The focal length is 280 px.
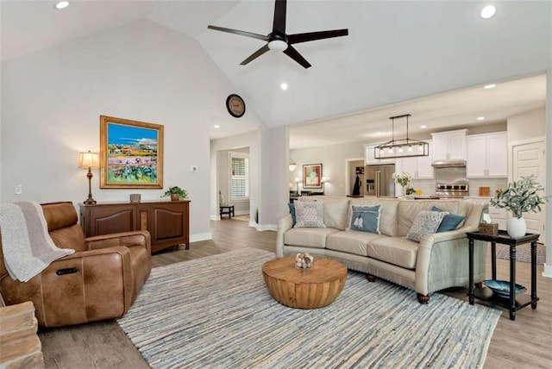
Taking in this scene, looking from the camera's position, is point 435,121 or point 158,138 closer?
point 158,138

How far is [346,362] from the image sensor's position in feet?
5.91

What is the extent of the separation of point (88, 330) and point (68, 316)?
0.19 metres

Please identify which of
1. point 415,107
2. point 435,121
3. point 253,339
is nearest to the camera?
point 253,339

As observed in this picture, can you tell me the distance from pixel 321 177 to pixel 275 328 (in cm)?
899

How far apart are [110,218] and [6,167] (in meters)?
1.41

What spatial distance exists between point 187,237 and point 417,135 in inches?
278

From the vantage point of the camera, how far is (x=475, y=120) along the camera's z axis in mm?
6594

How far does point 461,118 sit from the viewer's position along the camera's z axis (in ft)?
21.0

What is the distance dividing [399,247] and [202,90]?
15.4 feet

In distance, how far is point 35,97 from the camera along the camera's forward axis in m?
3.92

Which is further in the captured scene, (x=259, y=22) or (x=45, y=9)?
(x=259, y=22)

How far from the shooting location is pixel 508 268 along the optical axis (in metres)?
3.81

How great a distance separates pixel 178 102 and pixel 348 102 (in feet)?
10.6

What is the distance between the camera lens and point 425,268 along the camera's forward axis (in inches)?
106

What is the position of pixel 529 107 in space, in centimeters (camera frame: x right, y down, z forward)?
(506, -154, 555)

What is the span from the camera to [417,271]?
8.95 feet

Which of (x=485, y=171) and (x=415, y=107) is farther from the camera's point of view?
(x=485, y=171)

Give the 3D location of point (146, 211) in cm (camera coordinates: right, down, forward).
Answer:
(-212, 44, 453)

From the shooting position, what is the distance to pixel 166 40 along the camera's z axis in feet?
16.9

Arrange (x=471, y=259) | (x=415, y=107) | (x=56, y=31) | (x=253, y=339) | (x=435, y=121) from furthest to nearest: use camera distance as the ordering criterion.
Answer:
(x=435, y=121), (x=415, y=107), (x=56, y=31), (x=471, y=259), (x=253, y=339)

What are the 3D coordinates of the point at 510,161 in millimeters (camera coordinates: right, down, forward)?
(5261, -513, 6246)

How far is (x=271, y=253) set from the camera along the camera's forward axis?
4.66 meters
